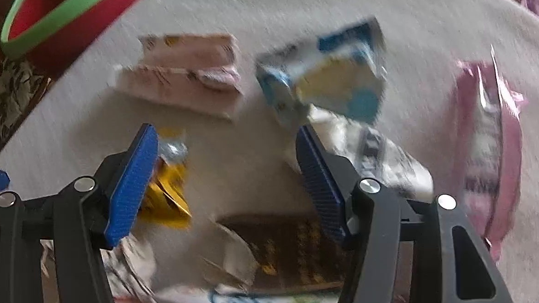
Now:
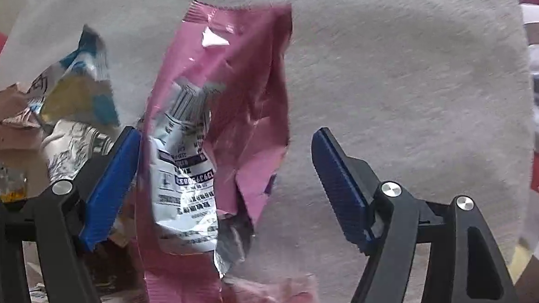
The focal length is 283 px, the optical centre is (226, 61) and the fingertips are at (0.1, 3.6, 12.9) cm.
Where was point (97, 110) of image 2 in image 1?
[352, 103]
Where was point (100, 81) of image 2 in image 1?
[378, 77]
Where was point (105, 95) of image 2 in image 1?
[374, 93]
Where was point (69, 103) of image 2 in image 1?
[321, 86]
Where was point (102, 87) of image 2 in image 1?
[376, 85]
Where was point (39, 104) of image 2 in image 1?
[284, 76]
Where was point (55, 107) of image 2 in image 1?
[312, 86]
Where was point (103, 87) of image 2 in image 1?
[378, 85]
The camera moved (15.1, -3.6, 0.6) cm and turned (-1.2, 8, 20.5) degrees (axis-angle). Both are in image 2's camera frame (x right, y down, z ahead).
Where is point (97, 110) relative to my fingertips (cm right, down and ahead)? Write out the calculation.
Match in image 1: (352, 103)
Lens distortion: too large to triangulate
Estimated depth ≈ 17.3 cm
Right of the camera ≈ -8.6 cm
Down from the camera ≈ 3.3 cm
Offset = (right, down, depth) - fingertips = (-8.6, 3.3, 17.3) - (0.1, 3.6, 12.9) = (-8.7, -0.3, 4.4) cm
Would closing now pinch that exact spot? no
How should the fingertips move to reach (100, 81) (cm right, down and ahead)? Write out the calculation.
Match in image 1: (378, 77)
Lens distortion: too large to triangulate
Estimated depth ≈ 16.9 cm
Right of the camera ≈ -8.1 cm
Down from the camera ≈ 1.3 cm
Offset = (right, down, depth) - fingertips = (-8.1, 1.3, 16.9) - (0.1, 3.6, 12.9) = (-8.2, -2.3, 4.0) cm
Would closing now pinch that exact spot? no
